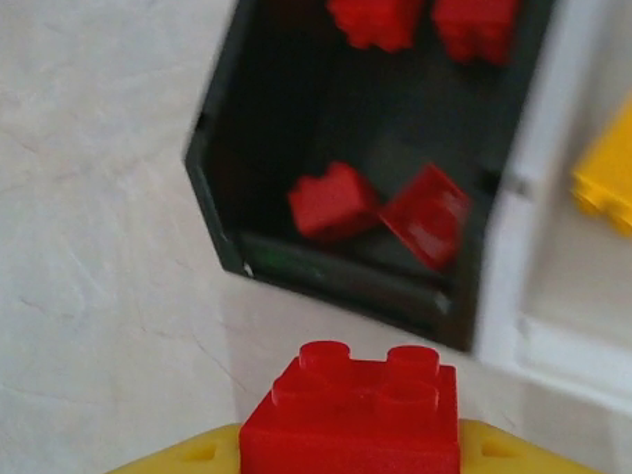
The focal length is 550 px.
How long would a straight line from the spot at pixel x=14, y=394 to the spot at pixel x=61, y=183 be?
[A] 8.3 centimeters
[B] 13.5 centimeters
B
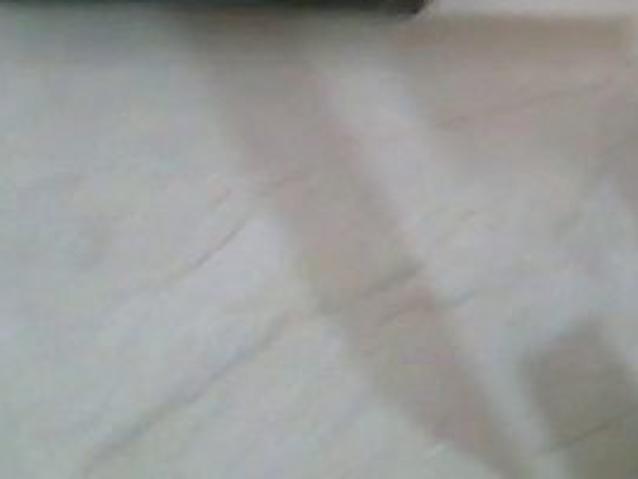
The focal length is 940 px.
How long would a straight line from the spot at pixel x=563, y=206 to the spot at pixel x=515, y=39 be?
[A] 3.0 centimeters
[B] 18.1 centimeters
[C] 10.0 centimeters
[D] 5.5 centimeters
D
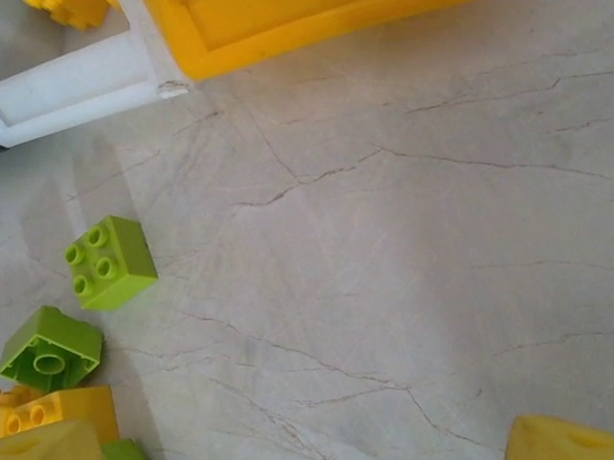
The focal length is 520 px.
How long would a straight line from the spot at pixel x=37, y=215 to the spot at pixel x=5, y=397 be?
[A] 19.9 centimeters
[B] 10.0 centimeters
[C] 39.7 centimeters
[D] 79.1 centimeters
B
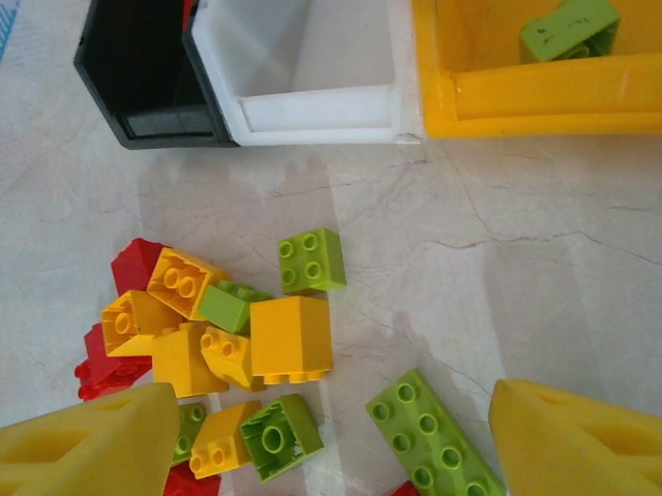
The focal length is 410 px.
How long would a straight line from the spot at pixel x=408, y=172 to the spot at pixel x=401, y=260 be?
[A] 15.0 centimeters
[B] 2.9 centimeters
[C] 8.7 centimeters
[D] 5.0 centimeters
D
